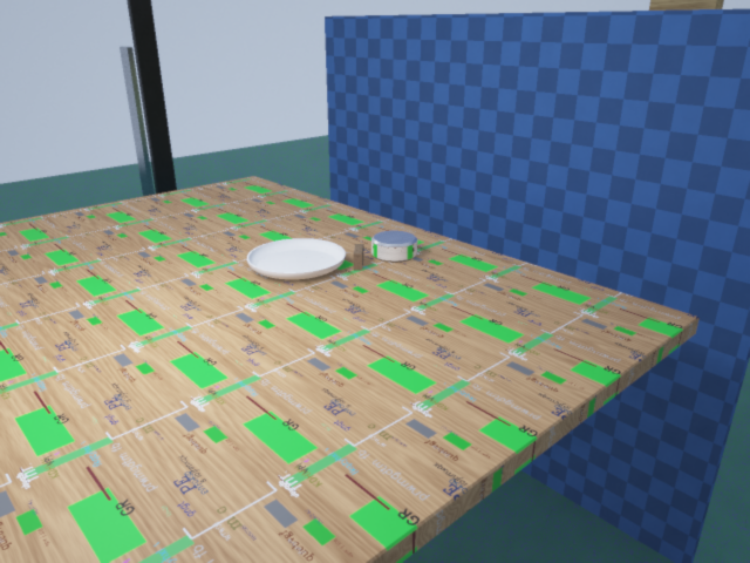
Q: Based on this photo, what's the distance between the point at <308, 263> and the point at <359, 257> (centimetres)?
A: 9 centimetres
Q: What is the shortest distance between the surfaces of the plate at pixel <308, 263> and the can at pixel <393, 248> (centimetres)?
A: 5 centimetres
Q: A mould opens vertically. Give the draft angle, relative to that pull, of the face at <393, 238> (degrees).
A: 89 degrees
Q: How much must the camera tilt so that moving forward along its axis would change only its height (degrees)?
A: 67 degrees
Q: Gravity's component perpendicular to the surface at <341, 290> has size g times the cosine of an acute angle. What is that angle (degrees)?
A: 0 degrees
